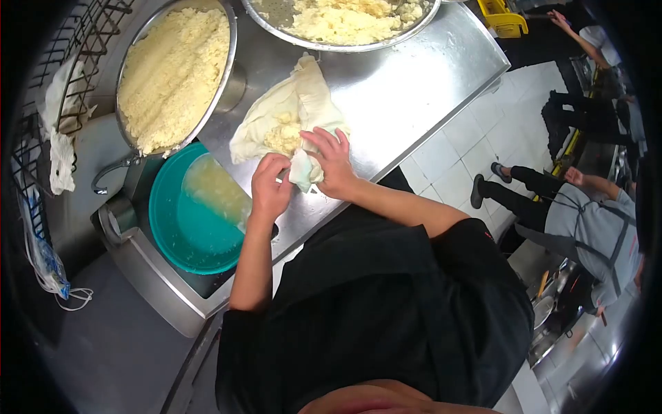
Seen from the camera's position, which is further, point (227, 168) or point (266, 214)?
point (227, 168)

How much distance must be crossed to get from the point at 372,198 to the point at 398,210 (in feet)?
0.19

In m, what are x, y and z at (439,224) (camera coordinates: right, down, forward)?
(0.186, 0.030, 0.323)

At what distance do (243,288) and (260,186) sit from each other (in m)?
0.20

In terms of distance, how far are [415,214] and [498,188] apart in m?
1.51

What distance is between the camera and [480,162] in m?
1.28

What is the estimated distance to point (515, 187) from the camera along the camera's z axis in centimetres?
123.1

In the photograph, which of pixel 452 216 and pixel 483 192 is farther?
pixel 483 192

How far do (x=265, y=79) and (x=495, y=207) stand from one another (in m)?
1.73

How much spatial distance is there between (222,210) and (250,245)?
53.8 centimetres

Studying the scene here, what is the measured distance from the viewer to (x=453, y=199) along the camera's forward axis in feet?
4.48

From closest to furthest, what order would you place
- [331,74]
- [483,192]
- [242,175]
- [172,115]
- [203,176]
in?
1. [172,115]
2. [331,74]
3. [242,175]
4. [203,176]
5. [483,192]

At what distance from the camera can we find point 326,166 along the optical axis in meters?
0.39

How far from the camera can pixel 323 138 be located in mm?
401

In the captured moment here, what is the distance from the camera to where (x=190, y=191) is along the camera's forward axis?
2.585ft

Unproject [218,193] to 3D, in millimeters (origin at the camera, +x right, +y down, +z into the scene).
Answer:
(-457, -53, 792)

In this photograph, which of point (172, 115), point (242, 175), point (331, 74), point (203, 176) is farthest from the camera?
point (203, 176)

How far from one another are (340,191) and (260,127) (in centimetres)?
25.8

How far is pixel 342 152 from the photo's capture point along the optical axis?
1.382 feet

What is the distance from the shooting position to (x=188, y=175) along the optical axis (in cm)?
77.0

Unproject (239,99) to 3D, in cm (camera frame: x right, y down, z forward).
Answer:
(-22.9, -27.2, 45.2)

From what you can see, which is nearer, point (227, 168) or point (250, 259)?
point (250, 259)

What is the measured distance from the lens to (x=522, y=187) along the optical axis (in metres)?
1.23
